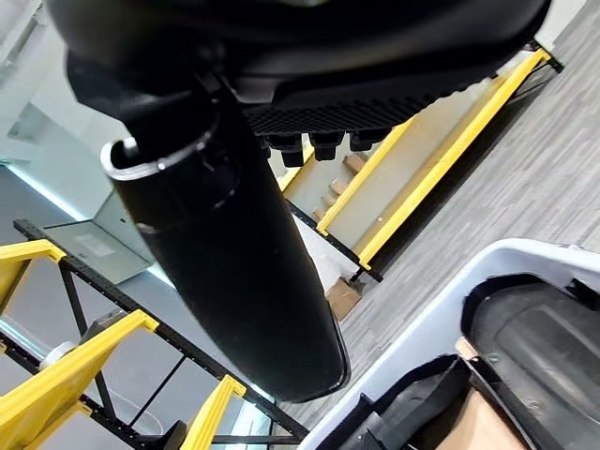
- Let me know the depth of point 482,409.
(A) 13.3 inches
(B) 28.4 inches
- A
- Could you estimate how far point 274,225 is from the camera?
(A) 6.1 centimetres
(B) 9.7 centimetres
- A
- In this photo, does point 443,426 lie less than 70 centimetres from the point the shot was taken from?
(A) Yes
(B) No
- A
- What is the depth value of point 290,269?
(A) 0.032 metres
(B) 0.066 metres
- B
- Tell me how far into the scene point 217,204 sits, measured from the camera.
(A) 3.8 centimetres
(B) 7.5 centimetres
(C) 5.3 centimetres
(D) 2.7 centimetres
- C
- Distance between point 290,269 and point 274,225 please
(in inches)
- 0.5 inches.
